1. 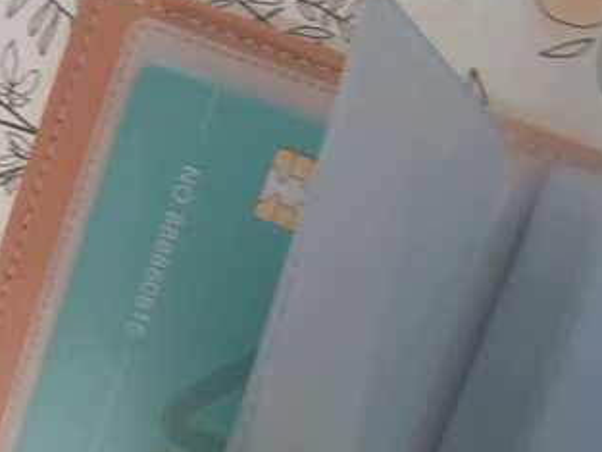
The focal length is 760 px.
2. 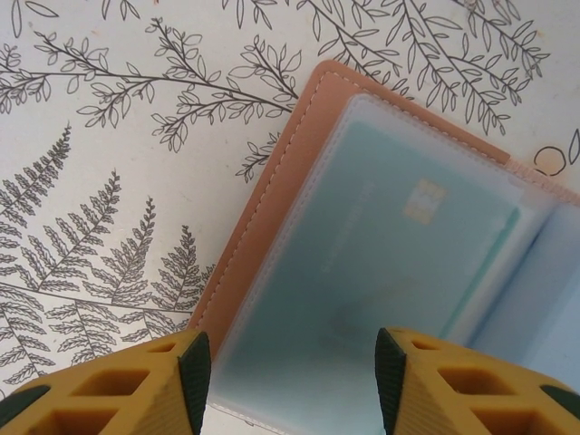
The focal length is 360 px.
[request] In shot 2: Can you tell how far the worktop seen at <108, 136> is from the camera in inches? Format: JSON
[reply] {"value_in": 4.0}
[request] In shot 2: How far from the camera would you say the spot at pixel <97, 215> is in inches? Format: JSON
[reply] {"value_in": 4.2}
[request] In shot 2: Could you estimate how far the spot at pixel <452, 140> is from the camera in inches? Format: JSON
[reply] {"value_in": 3.9}
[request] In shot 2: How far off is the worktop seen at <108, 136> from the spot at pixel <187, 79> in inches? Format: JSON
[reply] {"value_in": 1.1}
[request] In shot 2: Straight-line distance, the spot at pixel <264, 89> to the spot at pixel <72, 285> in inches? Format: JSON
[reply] {"value_in": 3.3}
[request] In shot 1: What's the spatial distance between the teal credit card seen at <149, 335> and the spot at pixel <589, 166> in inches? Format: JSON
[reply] {"value_in": 2.9}
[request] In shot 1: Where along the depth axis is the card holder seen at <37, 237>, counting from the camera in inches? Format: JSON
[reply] {"value_in": 5.0}
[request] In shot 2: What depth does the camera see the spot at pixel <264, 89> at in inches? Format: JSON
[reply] {"value_in": 3.9}
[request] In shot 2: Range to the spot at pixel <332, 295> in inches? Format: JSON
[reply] {"value_in": 4.0}
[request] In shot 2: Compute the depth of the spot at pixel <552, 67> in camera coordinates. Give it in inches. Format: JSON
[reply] {"value_in": 3.8}
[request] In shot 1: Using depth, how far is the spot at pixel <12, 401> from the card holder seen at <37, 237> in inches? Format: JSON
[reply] {"value_in": 1.1}
